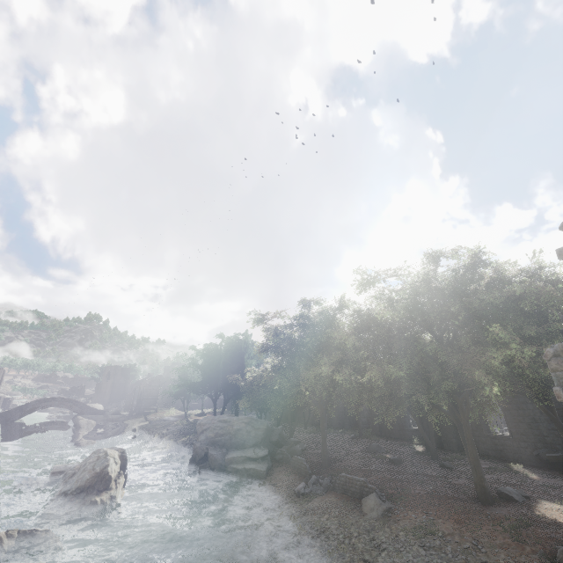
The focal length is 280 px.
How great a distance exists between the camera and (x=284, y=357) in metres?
22.4

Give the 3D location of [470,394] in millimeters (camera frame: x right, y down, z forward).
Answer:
(9348, 5600, 13945)

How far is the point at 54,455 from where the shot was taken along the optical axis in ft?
102

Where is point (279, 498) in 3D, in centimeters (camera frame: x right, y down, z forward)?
(-13, 1279, 1661)

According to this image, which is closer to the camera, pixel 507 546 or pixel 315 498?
pixel 507 546

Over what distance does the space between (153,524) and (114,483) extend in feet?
10.9

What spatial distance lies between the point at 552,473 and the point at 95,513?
2721 centimetres

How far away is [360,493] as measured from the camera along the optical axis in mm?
14672

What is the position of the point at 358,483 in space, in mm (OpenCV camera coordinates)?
(4070, 10674, 14883)

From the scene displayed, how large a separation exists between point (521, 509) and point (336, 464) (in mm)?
10522

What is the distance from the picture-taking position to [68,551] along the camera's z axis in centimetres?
1349

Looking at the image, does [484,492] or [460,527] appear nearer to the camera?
[460,527]

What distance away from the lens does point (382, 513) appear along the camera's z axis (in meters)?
12.9

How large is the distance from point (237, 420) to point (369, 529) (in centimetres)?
1612

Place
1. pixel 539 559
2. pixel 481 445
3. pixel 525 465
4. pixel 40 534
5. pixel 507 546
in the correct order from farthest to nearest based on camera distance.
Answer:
pixel 481 445
pixel 525 465
pixel 40 534
pixel 507 546
pixel 539 559

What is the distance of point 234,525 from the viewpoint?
576 inches

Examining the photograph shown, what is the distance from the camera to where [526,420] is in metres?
20.6

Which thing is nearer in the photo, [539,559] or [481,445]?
[539,559]

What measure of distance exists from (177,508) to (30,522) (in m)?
8.14

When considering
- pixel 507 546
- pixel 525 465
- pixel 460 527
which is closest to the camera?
pixel 507 546

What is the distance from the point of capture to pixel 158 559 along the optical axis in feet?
41.5

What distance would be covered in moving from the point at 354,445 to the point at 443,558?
17.2 m

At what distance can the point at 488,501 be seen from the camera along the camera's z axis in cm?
1252
